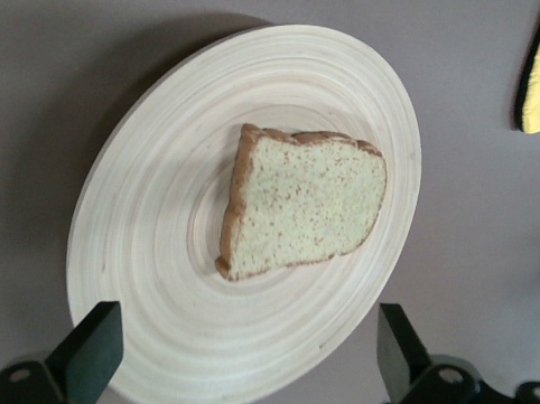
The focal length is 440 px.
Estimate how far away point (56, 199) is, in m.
0.261
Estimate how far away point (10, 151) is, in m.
0.237
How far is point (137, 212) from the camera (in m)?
0.269
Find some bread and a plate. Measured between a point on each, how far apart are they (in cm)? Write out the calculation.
Bread: at (307, 190), depth ≈ 33.7 cm
Plate: at (212, 344), depth ≈ 34.4 cm
Difference in the image plane ≈ 14.4 cm
Depth difference = 34.4 - 33.7 = 0.7 cm
Total distance = √(difference in the image plane² + depth difference²) = √(14.4² + 0.7²) = 14.4 cm
